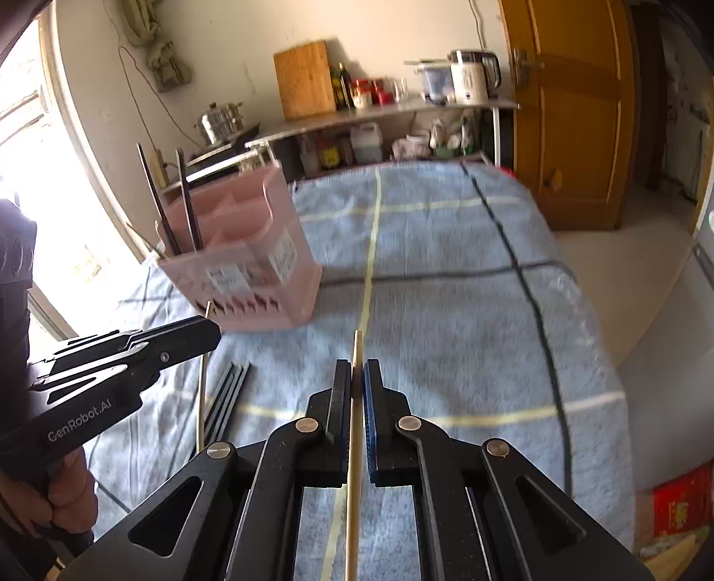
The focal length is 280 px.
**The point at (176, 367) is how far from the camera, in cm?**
27.8 centimetres

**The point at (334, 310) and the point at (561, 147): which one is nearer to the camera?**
the point at (334, 310)

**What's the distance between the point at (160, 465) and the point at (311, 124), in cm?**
133.5 centimetres

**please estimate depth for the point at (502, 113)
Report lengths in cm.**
98.1 centimetres

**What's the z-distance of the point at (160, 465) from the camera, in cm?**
19.1 centimetres

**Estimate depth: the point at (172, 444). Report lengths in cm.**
20.8 centimetres

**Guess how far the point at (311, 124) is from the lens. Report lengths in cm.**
113.6 centimetres

